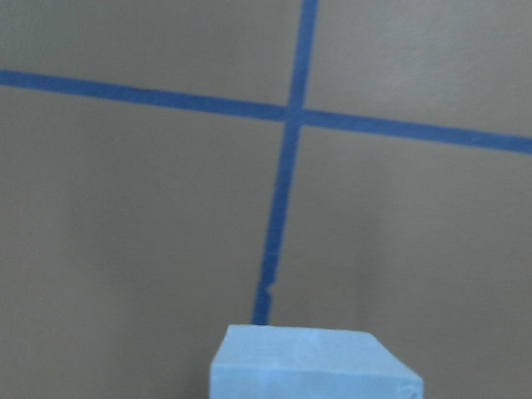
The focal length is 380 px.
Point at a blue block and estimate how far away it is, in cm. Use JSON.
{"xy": [263, 362], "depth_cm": 11.9}
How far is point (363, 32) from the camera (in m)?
0.233
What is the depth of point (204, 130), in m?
0.230
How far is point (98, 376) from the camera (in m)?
0.216
